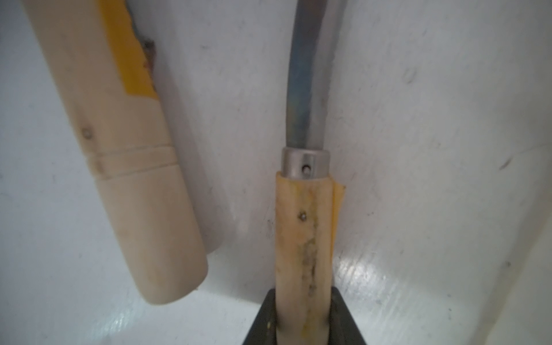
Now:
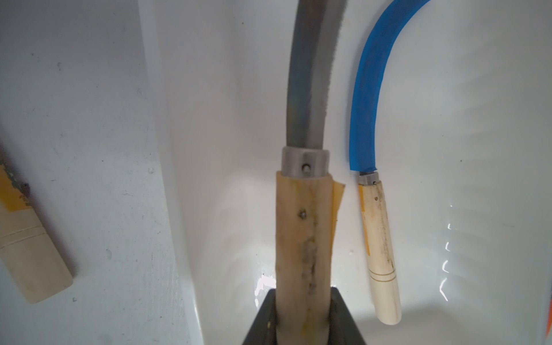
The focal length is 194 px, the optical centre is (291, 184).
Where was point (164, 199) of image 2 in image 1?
[417, 159]
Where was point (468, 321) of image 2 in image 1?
out of view
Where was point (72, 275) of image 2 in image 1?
[206, 253]
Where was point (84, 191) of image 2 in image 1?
[269, 95]
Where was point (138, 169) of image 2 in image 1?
[395, 73]
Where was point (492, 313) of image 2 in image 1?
out of view
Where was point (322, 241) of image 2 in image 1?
moved
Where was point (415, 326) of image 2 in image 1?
out of view
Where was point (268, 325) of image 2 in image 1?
on the gripper
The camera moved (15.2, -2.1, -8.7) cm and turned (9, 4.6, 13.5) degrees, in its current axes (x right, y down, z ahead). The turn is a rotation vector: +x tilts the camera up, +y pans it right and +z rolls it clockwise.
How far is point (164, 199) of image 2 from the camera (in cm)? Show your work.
Same point in image 1: (417, 159)
Lens distortion: small
With the camera's turn undone = (417, 159) rotated by (-9, -4.6, -13.5) degrees = (389, 165)
Shift in x = 389 - 164 = 225 px
Pixels from centre = 389 - 291 = 98 px
Depth = (focal length × move right - pixels from centre × move ahead) / shift = (194 × 15.2 - 98 × (-8.7)) / 225 = (2948.8 - (-852.6)) / 225 = 3801.4 / 225 = 16.9 cm
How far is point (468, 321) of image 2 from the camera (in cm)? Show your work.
Same point in image 1: out of view, so can't triangulate
Estimated depth ≈ 18.7 cm
